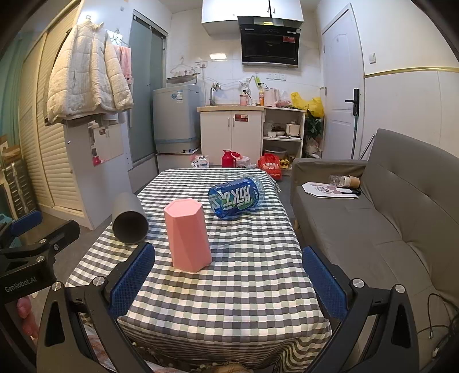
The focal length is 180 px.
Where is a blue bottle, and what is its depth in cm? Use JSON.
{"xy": [237, 196], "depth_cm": 35.7}
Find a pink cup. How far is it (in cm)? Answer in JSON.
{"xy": [188, 234], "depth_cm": 22.2}
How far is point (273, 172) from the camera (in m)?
1.84
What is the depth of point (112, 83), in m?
0.84
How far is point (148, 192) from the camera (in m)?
0.49
